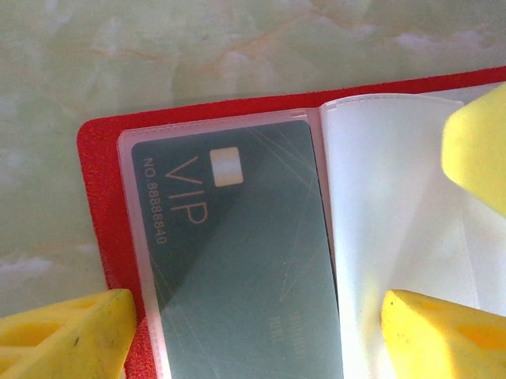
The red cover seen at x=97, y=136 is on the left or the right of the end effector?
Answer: I'm going with left.
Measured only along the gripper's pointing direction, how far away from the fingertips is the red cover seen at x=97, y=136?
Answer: Around 20 millimetres to go.
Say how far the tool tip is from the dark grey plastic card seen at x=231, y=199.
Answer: Estimated at 28 millimetres.
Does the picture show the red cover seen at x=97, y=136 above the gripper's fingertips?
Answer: Yes.
